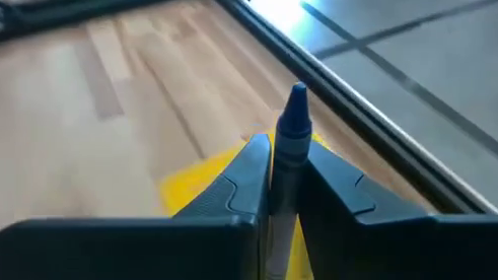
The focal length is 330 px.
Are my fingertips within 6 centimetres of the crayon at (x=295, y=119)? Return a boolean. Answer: True
